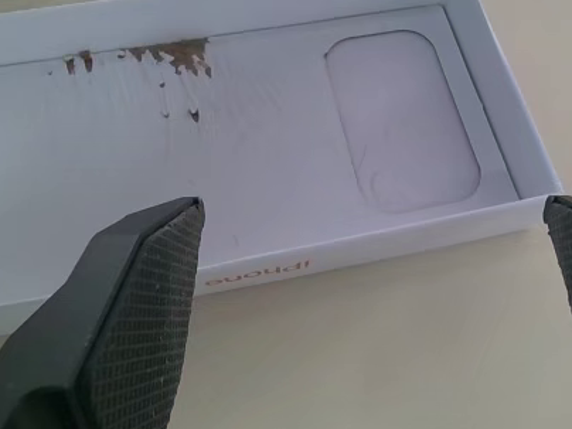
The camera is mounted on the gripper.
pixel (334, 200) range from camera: 8 in
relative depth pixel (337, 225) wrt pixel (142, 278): 5 in
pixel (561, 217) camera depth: 4 in
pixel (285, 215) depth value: 8 in
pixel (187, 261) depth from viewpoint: 4 in
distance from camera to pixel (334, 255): 7 in
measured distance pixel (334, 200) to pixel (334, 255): 1 in
